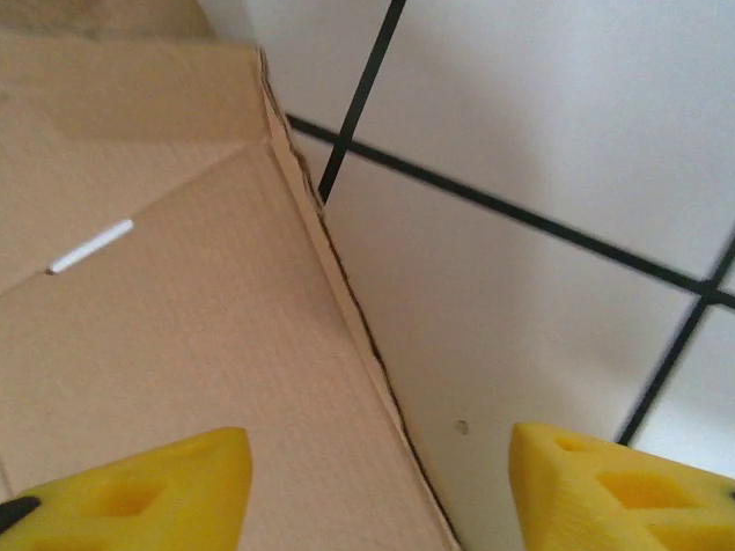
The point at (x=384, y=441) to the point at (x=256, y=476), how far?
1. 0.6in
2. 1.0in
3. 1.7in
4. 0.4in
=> 3. 1.7in
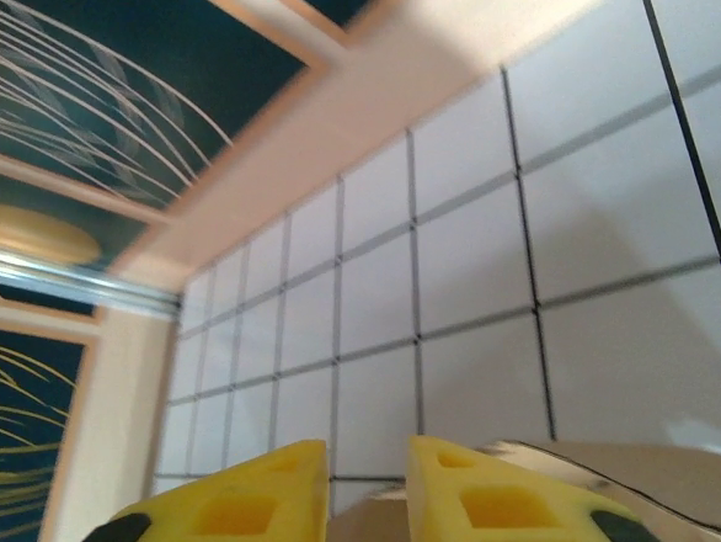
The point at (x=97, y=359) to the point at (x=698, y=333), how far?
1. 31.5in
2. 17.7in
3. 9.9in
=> 1. 31.5in
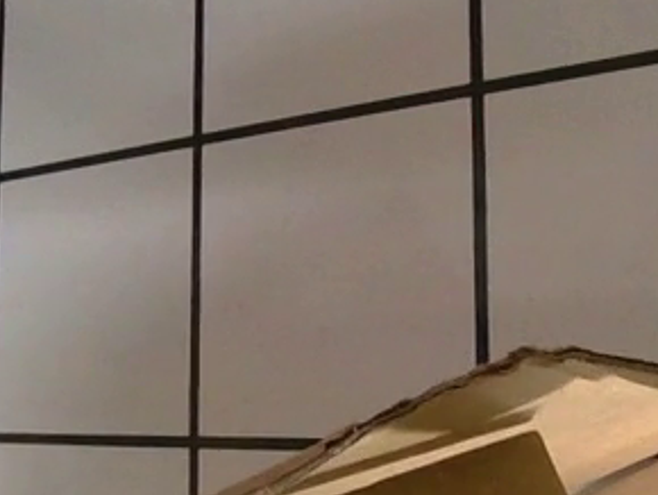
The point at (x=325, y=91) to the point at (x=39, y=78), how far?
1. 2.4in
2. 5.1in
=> 2. 5.1in
